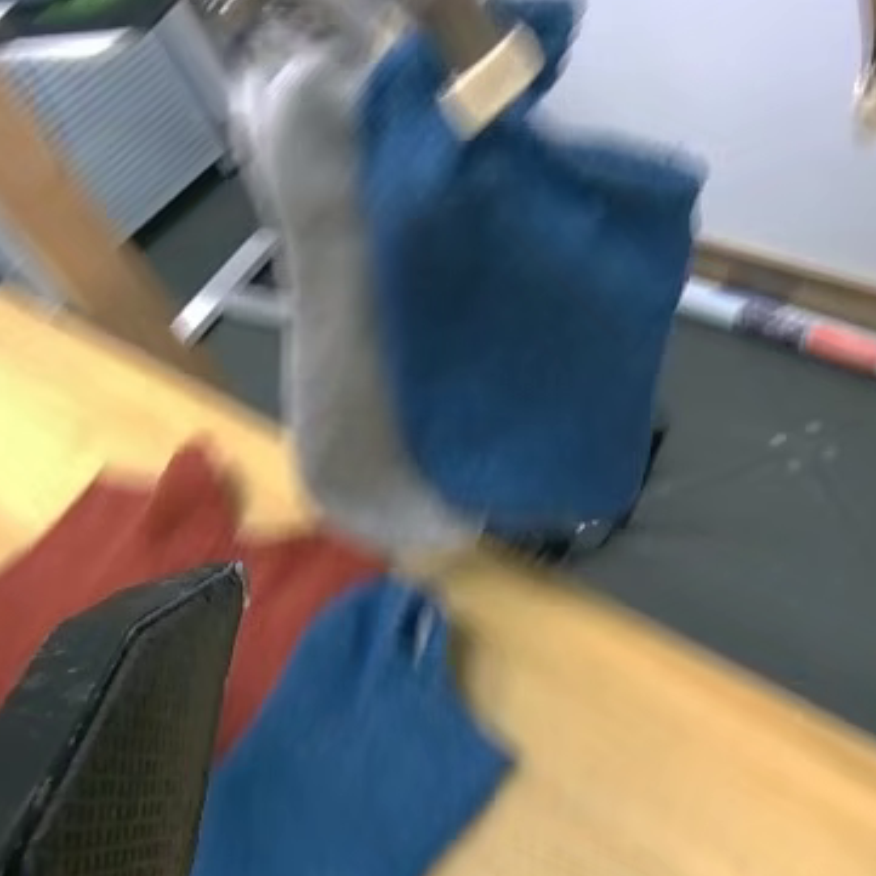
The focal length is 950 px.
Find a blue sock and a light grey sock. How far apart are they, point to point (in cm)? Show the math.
Blue sock: at (530, 248), depth ≈ 23.6 cm
Light grey sock: at (367, 488), depth ≈ 32.8 cm
Gap in the image plane ≈ 8.0 cm
Depth gap = 32.8 − 23.6 = 9.2 cm
Straight-line distance = √(gap in the image plane² + depth gap²) = √(8.0² + 9.2²) = 12.2 cm
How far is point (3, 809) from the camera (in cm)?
6.1
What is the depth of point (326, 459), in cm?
31.4
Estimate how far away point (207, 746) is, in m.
0.09
